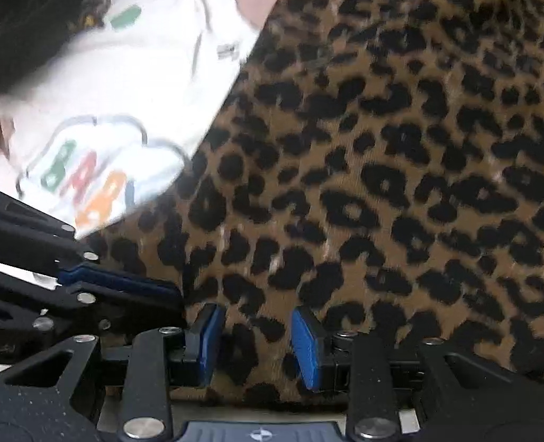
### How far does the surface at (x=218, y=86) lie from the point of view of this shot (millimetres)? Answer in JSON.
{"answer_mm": 278}

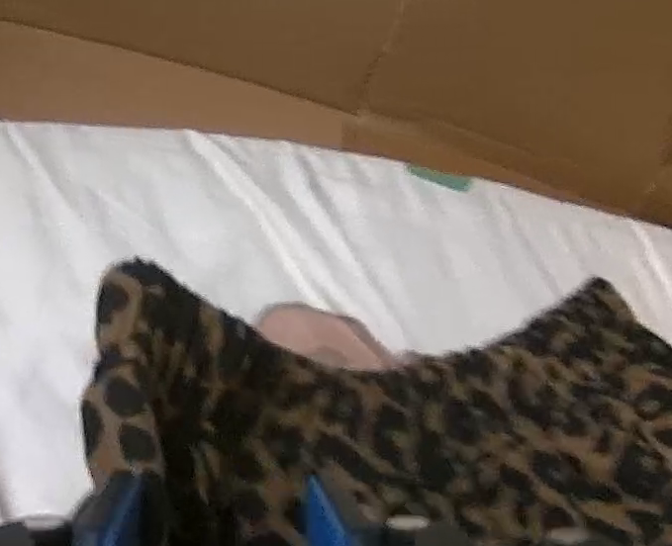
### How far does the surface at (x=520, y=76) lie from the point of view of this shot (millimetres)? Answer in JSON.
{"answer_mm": 456}

